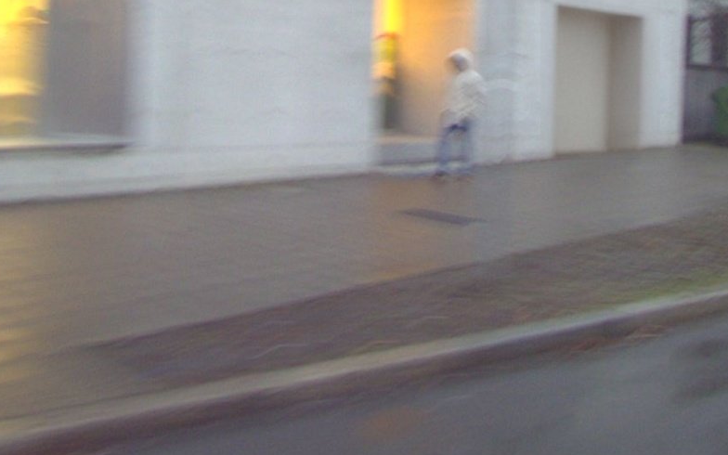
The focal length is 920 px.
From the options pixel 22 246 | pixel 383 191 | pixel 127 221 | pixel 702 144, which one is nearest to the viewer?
pixel 22 246

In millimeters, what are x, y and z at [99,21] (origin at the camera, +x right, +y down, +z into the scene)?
(-3023, -2243, 10150)

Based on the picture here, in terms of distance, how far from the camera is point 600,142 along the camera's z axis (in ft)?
61.9

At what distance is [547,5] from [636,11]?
11.7 feet

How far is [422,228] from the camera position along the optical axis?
360 inches

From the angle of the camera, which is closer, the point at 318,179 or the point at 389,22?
the point at 318,179

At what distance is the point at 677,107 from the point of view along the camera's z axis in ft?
70.2

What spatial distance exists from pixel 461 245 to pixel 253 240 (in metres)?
1.88

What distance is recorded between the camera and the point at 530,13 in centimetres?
1643

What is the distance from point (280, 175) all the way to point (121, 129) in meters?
2.57

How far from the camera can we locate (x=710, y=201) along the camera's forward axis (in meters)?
12.3

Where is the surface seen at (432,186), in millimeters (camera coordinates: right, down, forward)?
(887, -541, 12403)

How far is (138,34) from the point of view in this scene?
10.3 m

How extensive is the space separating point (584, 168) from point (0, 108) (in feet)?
31.5

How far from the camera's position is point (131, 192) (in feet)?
34.3

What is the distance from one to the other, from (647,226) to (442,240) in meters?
2.77

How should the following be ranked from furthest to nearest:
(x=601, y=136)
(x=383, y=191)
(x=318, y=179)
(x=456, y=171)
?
(x=601, y=136) > (x=456, y=171) > (x=318, y=179) > (x=383, y=191)

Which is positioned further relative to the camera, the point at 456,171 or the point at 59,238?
the point at 456,171

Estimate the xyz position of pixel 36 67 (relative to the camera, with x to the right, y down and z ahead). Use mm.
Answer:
(-3638, -1697, 9870)

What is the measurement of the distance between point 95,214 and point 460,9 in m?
8.48

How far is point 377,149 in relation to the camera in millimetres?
13739

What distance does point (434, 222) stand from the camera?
959 cm

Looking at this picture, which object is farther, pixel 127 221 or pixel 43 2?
pixel 43 2
